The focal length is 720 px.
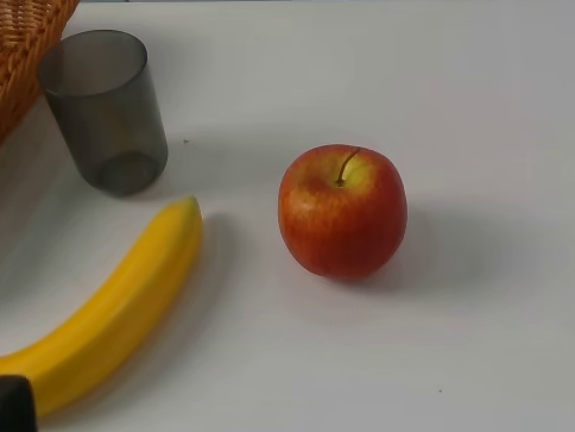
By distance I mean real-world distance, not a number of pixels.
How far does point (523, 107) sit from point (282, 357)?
0.917ft

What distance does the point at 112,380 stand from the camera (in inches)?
16.27

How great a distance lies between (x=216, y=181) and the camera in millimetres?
516

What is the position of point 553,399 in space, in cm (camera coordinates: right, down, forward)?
(14.5, 10.0, 39.8)

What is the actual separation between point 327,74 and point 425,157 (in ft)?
0.395

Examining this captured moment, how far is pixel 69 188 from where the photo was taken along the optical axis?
516 mm

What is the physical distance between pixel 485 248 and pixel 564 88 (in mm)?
178

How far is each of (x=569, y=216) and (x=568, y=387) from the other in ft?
0.416

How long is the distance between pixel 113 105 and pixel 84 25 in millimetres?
235

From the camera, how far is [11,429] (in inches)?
4.65

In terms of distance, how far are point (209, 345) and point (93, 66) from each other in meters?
0.203

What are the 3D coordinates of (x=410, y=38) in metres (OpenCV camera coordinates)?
(0.105, -0.151, 0.615)

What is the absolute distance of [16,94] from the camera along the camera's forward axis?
0.531 m

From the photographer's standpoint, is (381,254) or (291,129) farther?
(291,129)

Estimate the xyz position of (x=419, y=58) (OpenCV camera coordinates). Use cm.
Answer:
(10.9, -12.9, 59.6)

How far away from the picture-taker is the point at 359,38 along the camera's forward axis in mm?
618

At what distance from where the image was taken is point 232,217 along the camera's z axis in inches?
19.39

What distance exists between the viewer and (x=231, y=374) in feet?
1.358

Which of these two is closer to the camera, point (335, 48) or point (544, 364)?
point (544, 364)

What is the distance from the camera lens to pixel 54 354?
38.3cm
